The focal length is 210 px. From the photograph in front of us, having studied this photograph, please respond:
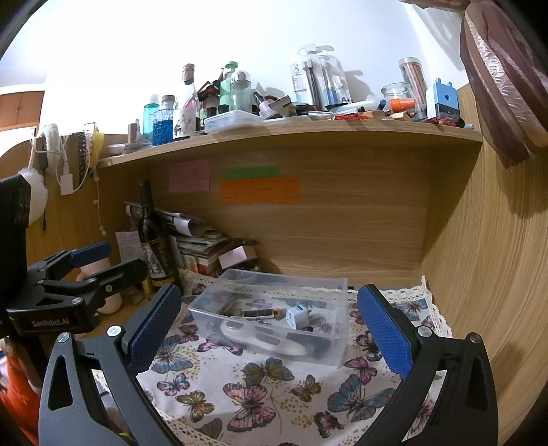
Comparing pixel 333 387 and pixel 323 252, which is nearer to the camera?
pixel 333 387

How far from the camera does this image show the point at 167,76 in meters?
0.500

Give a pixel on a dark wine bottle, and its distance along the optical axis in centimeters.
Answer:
[154, 236], 41.2 centimeters

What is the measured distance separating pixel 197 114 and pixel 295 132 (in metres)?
0.209

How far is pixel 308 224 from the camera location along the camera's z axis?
49.6 centimetres

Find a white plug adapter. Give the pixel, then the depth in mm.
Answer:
(296,317), 346 mm

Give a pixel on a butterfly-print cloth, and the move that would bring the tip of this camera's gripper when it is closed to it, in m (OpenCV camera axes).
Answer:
[260,390], offset (-0.012, 0.193, 0.103)

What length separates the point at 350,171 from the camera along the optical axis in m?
0.431

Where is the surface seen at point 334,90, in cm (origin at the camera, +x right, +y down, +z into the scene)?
(13.8, -28.8, 36.1)

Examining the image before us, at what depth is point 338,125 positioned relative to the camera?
0.744 ft

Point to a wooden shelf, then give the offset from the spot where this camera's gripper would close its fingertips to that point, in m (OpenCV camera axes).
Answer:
[290,136], offset (0.030, -0.163, 0.143)

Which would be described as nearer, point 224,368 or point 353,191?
point 224,368

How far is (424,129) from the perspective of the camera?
19.2cm

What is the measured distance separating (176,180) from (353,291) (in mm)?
560

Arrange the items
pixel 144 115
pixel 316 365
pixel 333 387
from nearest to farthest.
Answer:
pixel 333 387 → pixel 316 365 → pixel 144 115

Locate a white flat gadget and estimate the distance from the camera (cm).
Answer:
(264,341), 29.0 cm

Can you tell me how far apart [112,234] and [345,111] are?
1.926 ft

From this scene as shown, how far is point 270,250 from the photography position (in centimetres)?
54.4

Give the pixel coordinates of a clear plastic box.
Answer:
(337, 347)

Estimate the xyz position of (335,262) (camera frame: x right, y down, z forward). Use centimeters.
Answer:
(16.6, 8.7, 50.0)

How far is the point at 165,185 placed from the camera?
0.584m

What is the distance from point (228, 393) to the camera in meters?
0.227

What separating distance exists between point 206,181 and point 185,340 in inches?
15.56
